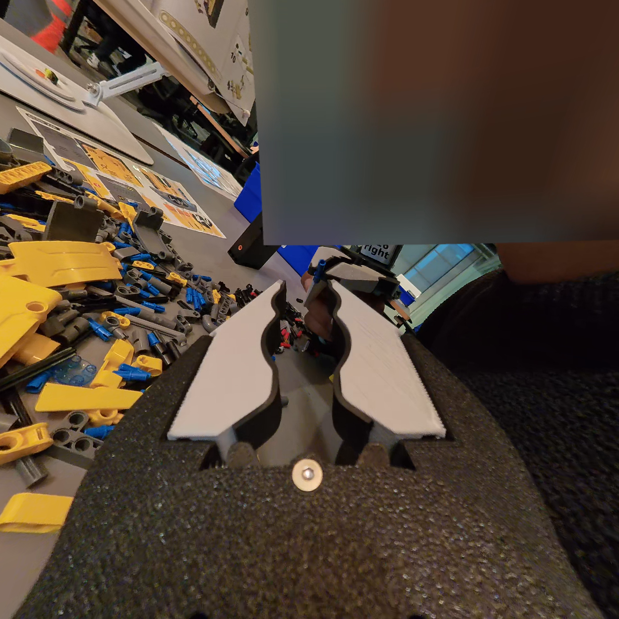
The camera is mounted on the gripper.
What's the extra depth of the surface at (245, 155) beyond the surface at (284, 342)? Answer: roughly 177.6 centimeters
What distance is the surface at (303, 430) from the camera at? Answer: roughly 22.0 centimeters
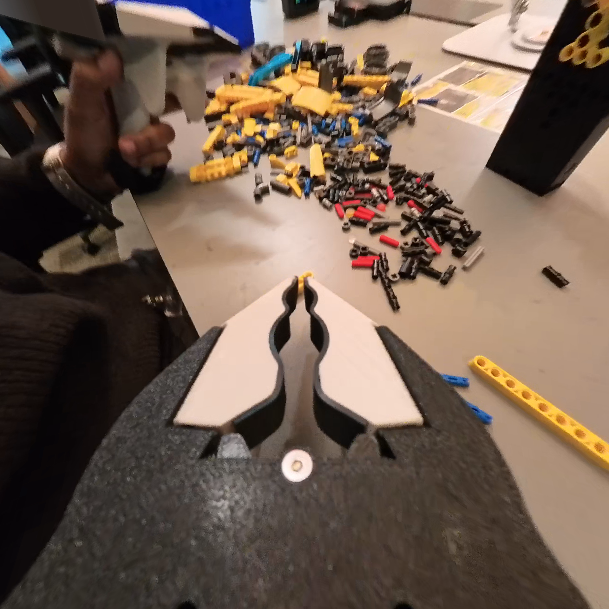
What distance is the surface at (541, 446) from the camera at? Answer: roughly 12.7 centimeters
